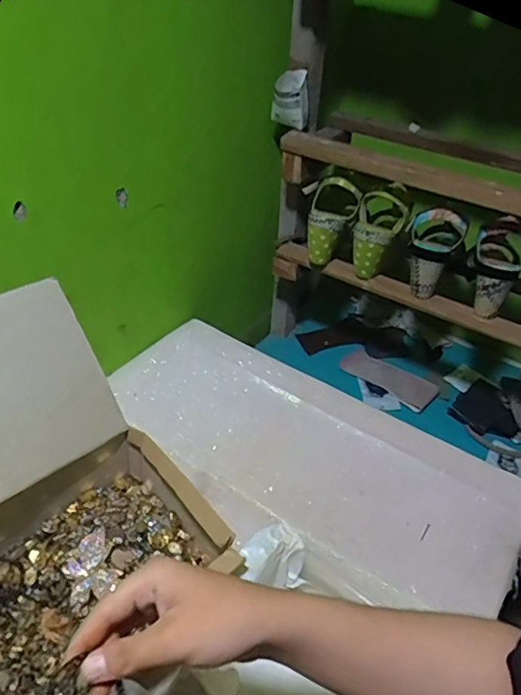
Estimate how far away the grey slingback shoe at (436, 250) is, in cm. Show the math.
Edges: (458, 213), (412, 295)
True span across the view ≈ 14.5 cm
Apparent span = sqrt((458 - 412)^2 + (295 - 213)^2) = 94 px
Focal length ≈ 540 px
Distance = focal length * true span / apparent span = 540 * 14.5 / 94 = 83.3 cm
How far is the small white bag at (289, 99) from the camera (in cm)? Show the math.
Edges: (290, 69), (290, 128)
True span across the view ≈ 9.1 cm
Apparent span = 128 - 69 = 59 px
Distance = focal length * true span / apparent span = 540 * 9.1 / 59 = 83.3 cm
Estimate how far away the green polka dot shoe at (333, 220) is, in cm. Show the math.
Edges: (344, 177), (314, 267)
True span across the view ≈ 15.7 cm
Apparent span = sqrt((344 - 314)^2 + (267 - 177)^2) = 95 px
Distance = focal length * true span / apparent span = 540 * 15.7 / 95 = 89.2 cm
